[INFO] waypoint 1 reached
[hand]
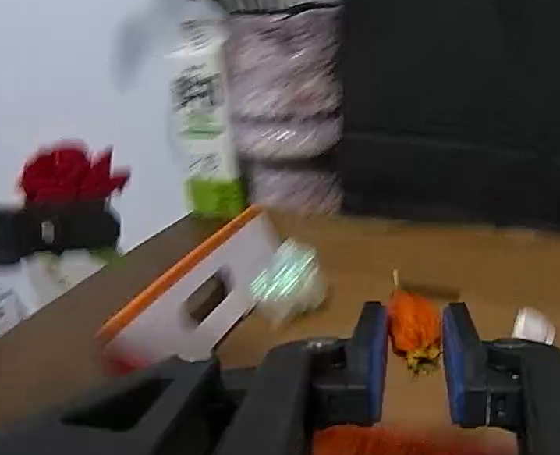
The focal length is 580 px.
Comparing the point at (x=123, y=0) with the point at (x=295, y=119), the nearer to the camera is the point at (x=295, y=119).
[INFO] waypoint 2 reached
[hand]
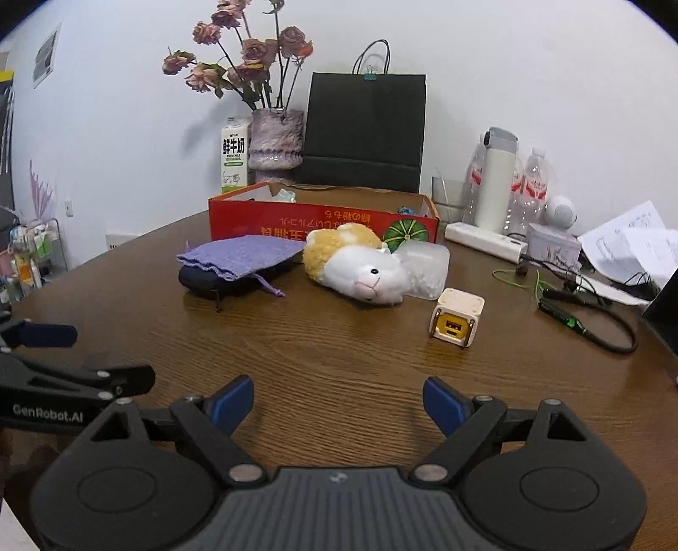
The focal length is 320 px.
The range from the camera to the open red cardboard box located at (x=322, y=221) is 409 millimetres.
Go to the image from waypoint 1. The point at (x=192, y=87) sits 660 millimetres from the camera.
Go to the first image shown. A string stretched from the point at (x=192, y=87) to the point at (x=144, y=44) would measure 228 millimetres.
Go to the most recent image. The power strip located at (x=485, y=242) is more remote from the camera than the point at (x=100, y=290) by 189 millimetres.
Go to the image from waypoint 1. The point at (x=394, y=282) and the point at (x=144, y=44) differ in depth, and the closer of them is the point at (x=394, y=282).
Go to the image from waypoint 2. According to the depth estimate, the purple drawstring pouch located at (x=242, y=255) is 325 millimetres from the camera.
